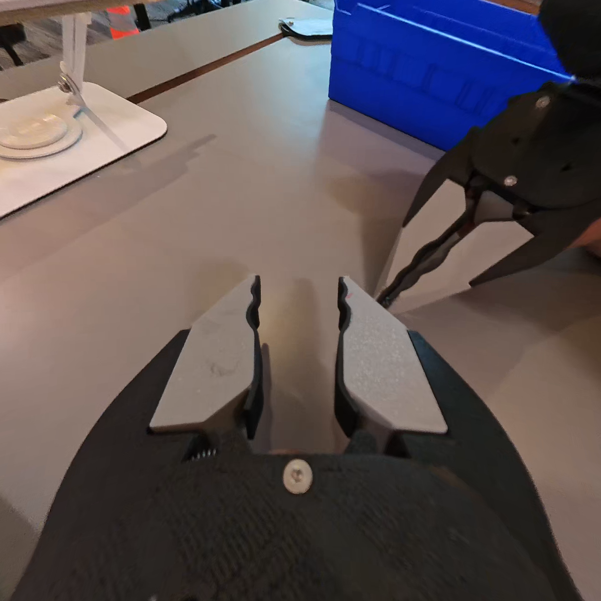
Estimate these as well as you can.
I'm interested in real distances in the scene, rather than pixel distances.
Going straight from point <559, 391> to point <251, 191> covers 12.6 inches.
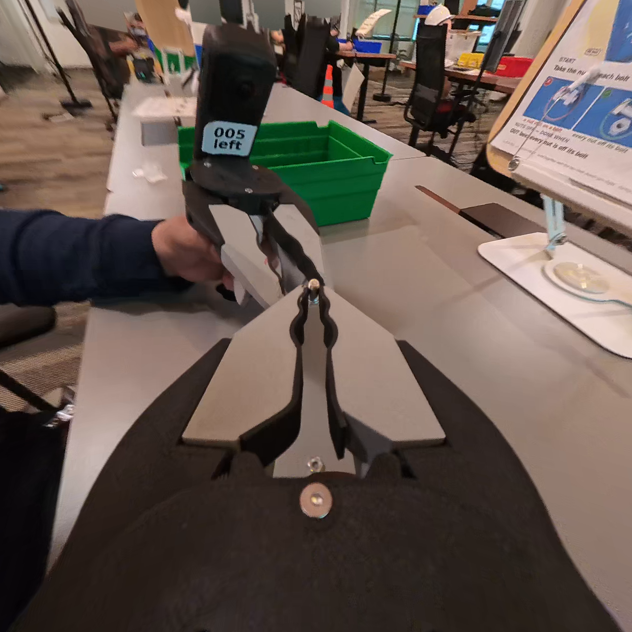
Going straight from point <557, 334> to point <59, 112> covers 221.8 inches.
